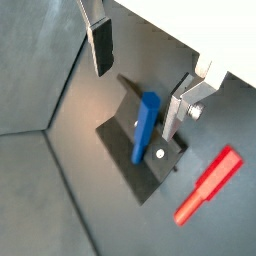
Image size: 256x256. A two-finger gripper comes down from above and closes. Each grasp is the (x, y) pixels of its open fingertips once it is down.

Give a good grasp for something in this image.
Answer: [[191, 170], [219, 206]]

